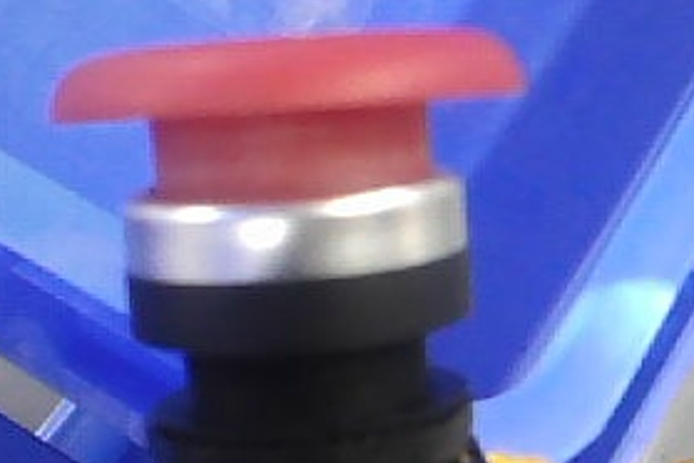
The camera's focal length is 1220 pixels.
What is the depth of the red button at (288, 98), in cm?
10.0
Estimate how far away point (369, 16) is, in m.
0.430
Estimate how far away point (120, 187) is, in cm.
38.4
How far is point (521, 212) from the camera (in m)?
0.408
